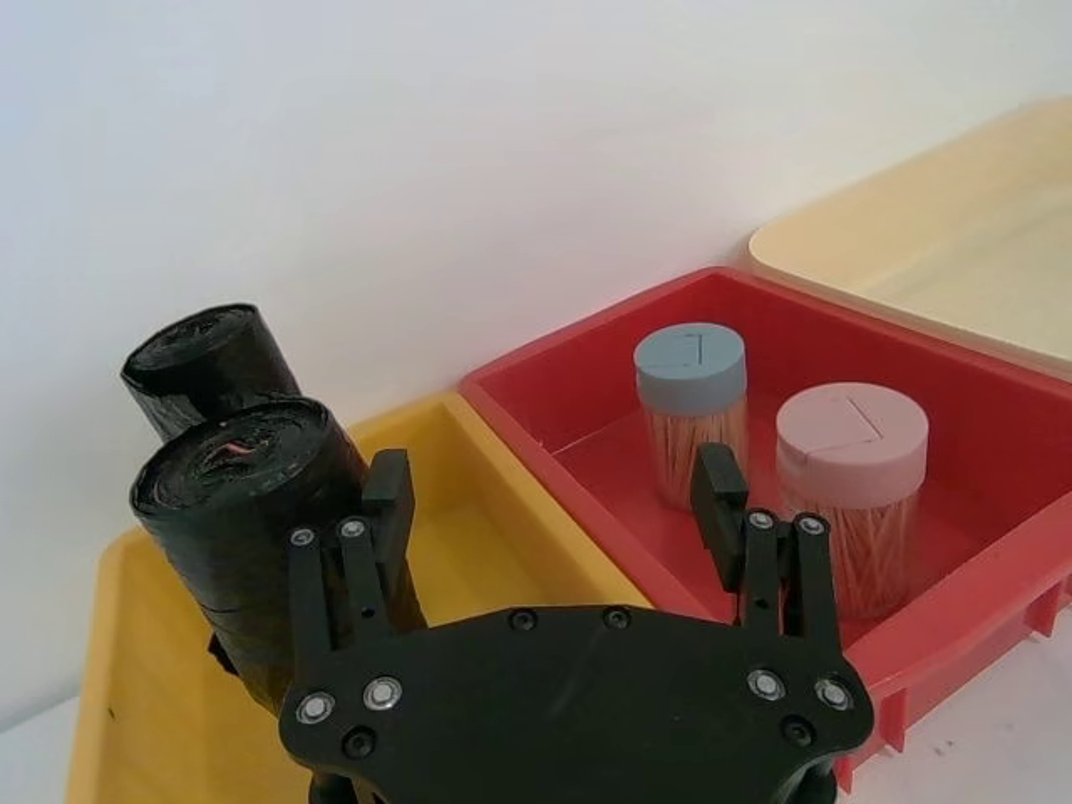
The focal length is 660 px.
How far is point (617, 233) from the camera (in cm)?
37.6
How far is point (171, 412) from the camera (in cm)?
21.9
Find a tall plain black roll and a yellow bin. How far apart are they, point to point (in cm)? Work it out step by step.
Tall plain black roll: at (213, 364), depth: about 22.1 cm
Yellow bin: at (173, 732), depth: about 26.4 cm
Gap in the image plane: about 15.1 cm
Depth gap = 26.4 - 22.1 = 4.3 cm
Total distance = sqrt(gap in the image plane^2 + depth gap^2) = sqrt(15.1^2 + 4.3^2) = 15.7 cm
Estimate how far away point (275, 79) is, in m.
0.277
